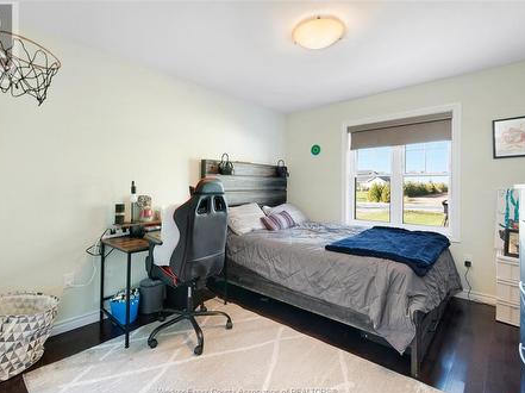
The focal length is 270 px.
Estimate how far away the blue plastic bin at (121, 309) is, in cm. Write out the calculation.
Edges: (108, 309), (138, 309)
Physical size ≈ 26.7 cm
Size in pixels = 138 − 108 = 30 px
Depth = focal length × physical size / size in pixels = 270 × 26.7 / 30 = 240.3 cm
